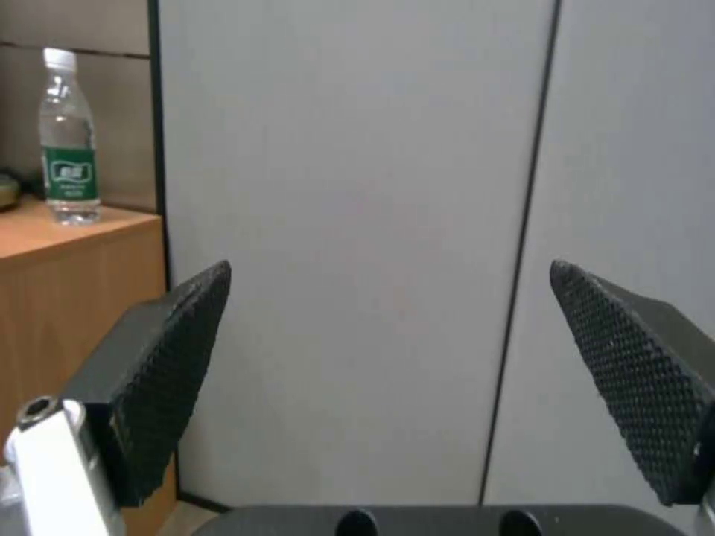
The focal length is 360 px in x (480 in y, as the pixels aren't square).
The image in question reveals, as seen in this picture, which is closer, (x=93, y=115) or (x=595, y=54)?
(x=595, y=54)

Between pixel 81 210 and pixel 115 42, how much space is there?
0.19 metres

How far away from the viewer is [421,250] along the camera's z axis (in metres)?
0.47

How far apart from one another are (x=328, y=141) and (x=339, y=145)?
0.01m

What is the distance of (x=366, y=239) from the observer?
0.48m

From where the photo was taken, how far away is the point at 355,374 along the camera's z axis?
53.8 cm

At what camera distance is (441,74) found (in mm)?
426

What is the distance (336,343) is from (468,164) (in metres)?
0.26

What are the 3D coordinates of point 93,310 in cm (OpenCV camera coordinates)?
(-35.3, 4.3, 48.1)

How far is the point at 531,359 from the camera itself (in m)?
0.45

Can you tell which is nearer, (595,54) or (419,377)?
(595,54)

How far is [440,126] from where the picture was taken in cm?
43.6

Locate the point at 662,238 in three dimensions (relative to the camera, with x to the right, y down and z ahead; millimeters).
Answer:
(325, -23, 382)

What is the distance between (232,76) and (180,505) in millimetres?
597

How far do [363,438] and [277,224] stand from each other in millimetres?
280

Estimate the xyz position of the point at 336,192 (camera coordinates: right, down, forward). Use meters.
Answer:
(-0.028, -0.075, 0.482)

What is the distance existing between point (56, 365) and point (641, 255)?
684 mm

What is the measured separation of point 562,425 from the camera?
1.515ft

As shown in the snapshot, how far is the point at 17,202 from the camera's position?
56.8cm

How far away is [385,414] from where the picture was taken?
542 millimetres

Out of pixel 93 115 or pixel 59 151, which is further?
pixel 93 115
